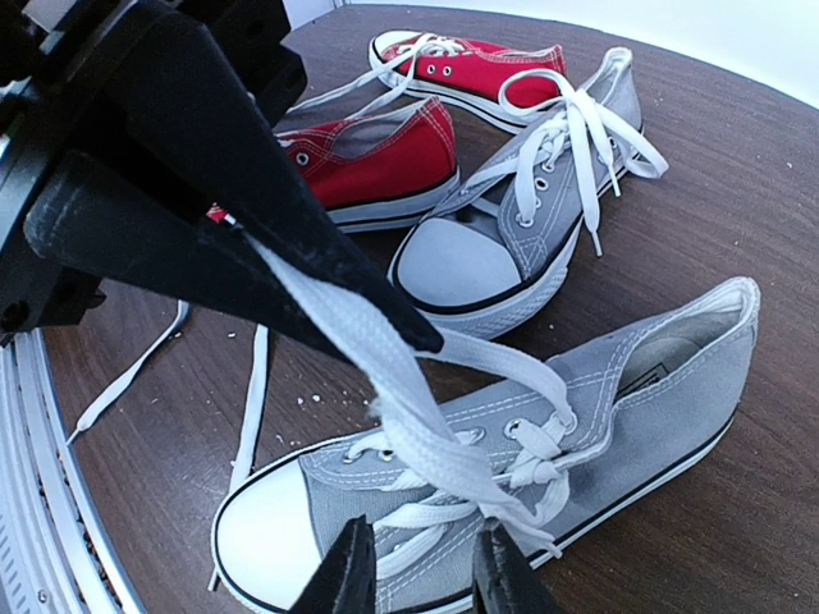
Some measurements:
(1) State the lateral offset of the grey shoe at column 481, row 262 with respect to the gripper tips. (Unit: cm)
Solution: Right 3.0 cm.
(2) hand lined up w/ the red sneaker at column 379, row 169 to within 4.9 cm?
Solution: No.
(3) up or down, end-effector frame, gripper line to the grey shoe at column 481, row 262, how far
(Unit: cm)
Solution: Up 2.1 cm.
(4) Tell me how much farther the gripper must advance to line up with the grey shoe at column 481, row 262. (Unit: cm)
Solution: 13.7 cm.
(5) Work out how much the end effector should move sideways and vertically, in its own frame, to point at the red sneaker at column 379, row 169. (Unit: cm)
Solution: Left 2.6 cm, up 5.8 cm.
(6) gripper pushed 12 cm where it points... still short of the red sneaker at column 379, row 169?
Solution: Yes.
